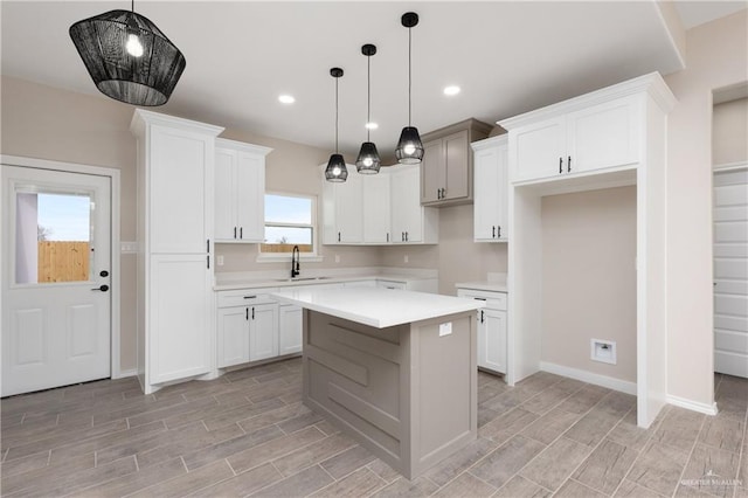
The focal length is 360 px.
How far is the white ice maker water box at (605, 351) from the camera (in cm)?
351.4
